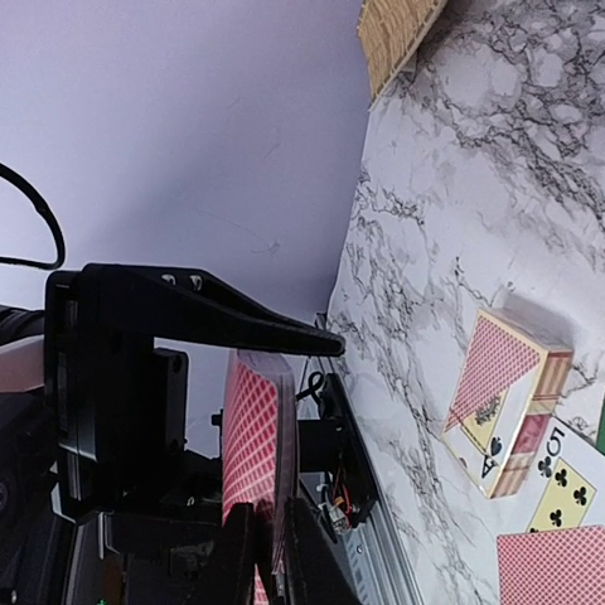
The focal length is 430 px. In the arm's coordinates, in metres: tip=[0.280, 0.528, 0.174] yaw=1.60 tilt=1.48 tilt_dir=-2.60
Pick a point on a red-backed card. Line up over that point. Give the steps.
Red-backed card: pixel (548, 567)
Spot straight below the gripper: (270, 518)
Error right in the picture ≈ -0.077 m (measured parallel to the ground, though from here the point appears right of the landing spot)
Error up in the picture ≈ -0.035 m
Picture right, in the arm's axes = (cos(yaw), sin(yaw)) = (cos(1.60), sin(1.60)) = (-0.029, 1.000)
Picture up, in the arm's axes = (-sin(yaw), cos(yaw)) = (-1.000, -0.029)
Move = error right × picture right + error up × picture up = -0.077 × (-0.029, 1.000) + (-0.035) × (-1.000, -0.029) = (0.037, -0.076) m
New position = tip + move = (0.280, 0.528) + (0.037, -0.076) = (0.317, 0.452) m
Length of the move = √(0.037² + (-0.076)²) = 0.085 m
Lined up before the move (within 0.02 m)? 0.085 ≥ 0.02, so no
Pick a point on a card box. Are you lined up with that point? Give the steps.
Card box: pixel (516, 371)
Spot straight below the gripper: (270, 518)
Error right in the picture ≈ -0.052 m (measured parallel to the ground, though from here the point appears right of the landing spot)
Error up in the picture ≈ 0.068 m
Picture right, in the arm's axes = (cos(yaw), sin(yaw)) = (cos(1.60), sin(1.60)) = (-0.029, 1.000)
Picture up, in the arm's axes = (-sin(yaw), cos(yaw)) = (-1.000, -0.029)
Move = error right × picture right + error up × picture up = -0.052 × (-0.029, 1.000) + 0.068 × (-1.000, -0.029) = (-0.066, -0.054) m
New position = tip + move = (0.280, 0.528) + (-0.066, -0.054) = (0.214, 0.474) m
Length of the move = √((-0.066)² + (-0.054)²) = 0.085 m
Lined up (within 0.02 m)? 0.085 ≥ 0.02, so no
